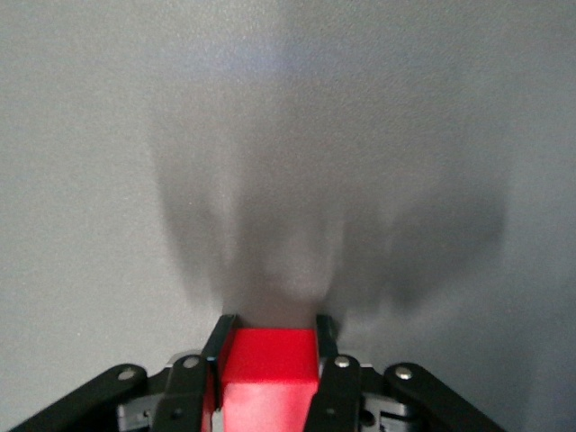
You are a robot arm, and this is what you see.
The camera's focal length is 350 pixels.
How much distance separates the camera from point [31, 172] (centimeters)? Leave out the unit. 14.3
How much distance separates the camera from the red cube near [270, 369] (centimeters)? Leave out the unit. 12.9
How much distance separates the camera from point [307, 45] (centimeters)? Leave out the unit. 12.9
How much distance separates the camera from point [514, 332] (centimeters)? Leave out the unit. 15.6
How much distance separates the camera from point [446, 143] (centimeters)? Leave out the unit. 13.6
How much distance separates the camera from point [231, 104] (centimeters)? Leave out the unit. 13.5
